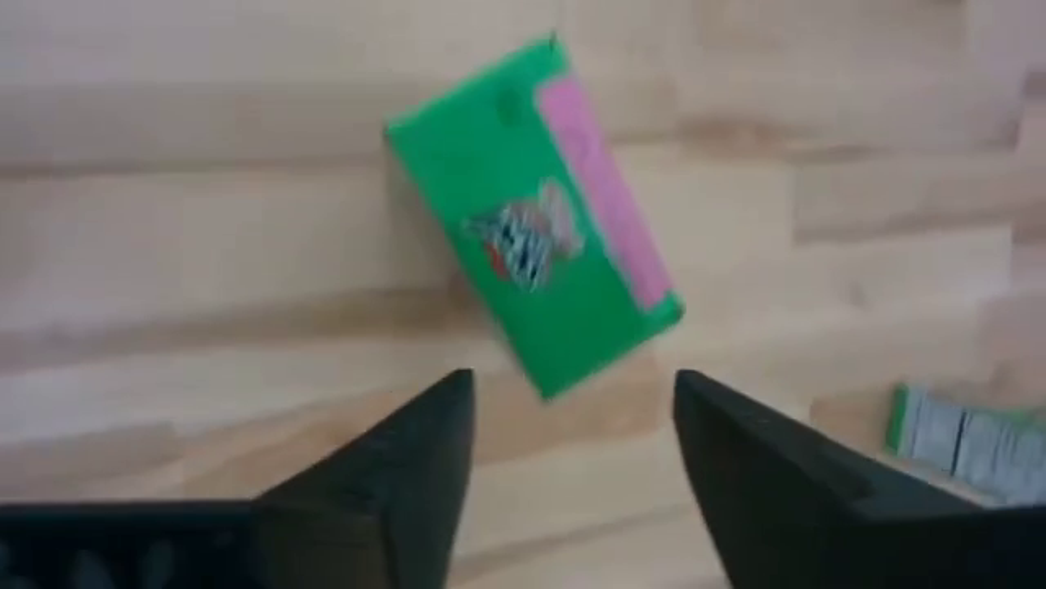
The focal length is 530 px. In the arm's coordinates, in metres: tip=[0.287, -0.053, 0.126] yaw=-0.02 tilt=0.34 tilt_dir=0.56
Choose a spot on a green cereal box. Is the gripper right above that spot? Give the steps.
Green cereal box: pixel (533, 213)
Going straight down, the gripper lands at: (556, 374)
Gap right in the image ≈ -0.006 m
Gap up in the image ≈ 0.036 m
Image right, in the arm's axes = (cos(yaw), sin(yaw)) = (cos(-0.02), sin(-0.02)) = (1.000, -0.020)
Image up, in the arm's axes = (-sin(yaw), cos(yaw)) = (0.020, 1.000)
Move = gap right · image right + gap up · image up = -0.006 · (1.000, -0.020) + 0.036 · (0.020, 1.000) = (-0.005, 0.036) m
New position = tip + move = (0.287, -0.053) + (-0.005, 0.036) = (0.282, -0.017) m
Length of the move = √((-0.005)² + 0.036²) = 0.036 m
Lined up (within 0.02 m)? 0.036 ≥ 0.02, so no
